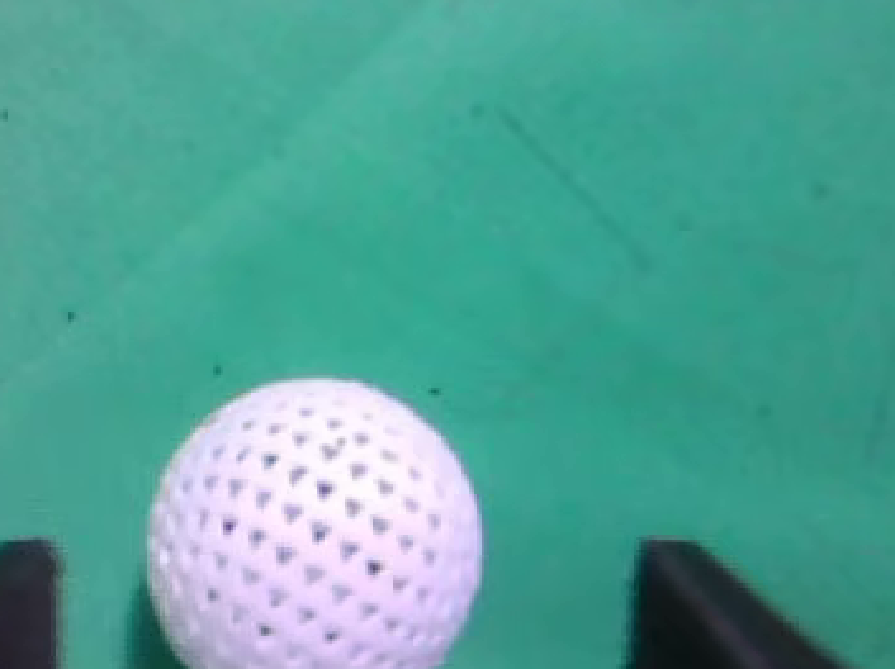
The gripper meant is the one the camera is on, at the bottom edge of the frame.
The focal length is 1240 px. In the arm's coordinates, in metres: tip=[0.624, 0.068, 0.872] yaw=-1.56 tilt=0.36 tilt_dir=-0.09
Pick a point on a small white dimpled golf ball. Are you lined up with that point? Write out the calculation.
Small white dimpled golf ball: pixel (318, 541)
Spot straight below the gripper: (349, 604)
Gap right in the picture ≈ -0.004 m
Gap up in the picture ≈ 0.006 m
Picture right, in the arm's axes = (cos(yaw), sin(yaw)) = (cos(-1.56), sin(-1.56)) = (0.011, -1.000)
Picture up, in the arm's axes = (-sin(yaw), cos(yaw)) = (1.000, 0.011)
Move = gap right × picture right + gap up × picture up = -0.004 × (0.011, -1.000) + 0.006 × (1.000, 0.011) = (0.006, 0.004) m
Goal = tip + move = (0.624, 0.068) + (0.006, 0.004) = (0.630, 0.072) m
Distance to move = √(0.006² + 0.004²) = 0.007 m
Lined up (within 0.02 m)? 0.007 < 0.02, so yes
